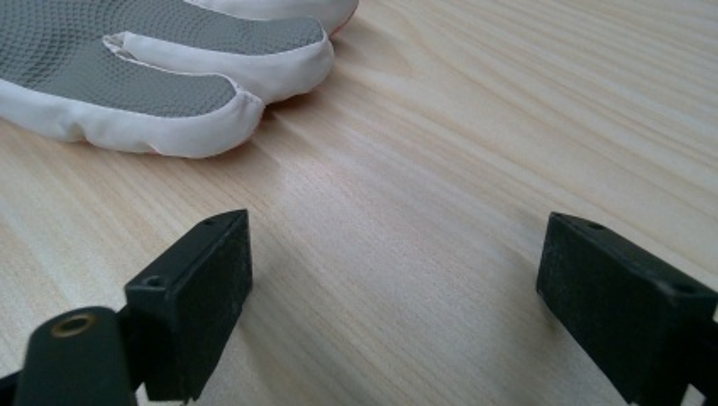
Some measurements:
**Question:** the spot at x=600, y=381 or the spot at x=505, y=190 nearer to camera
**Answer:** Checking the spot at x=600, y=381 against the spot at x=505, y=190, the one with less depth is the spot at x=600, y=381.

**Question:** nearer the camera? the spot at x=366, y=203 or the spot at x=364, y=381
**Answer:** Looking at the spot at x=366, y=203 and the spot at x=364, y=381, what sits nearer the lens is the spot at x=364, y=381.

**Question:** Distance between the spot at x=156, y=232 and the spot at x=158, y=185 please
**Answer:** The distance separating the spot at x=156, y=232 and the spot at x=158, y=185 is roughly 1.7 cm.

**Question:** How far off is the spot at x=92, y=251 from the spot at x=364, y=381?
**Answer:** The spot at x=92, y=251 lies at a distance from the spot at x=364, y=381 of about 8.7 cm.

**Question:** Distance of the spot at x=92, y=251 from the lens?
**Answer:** Along the camera's viewing axis, the spot at x=92, y=251 is 10.7 cm out.

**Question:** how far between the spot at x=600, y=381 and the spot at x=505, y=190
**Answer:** The vector from the spot at x=600, y=381 to the spot at x=505, y=190 has a length of 5.7 cm.

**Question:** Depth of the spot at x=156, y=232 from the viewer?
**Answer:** Seen from the camera, the spot at x=156, y=232 lies at a depth of 11.0 cm.

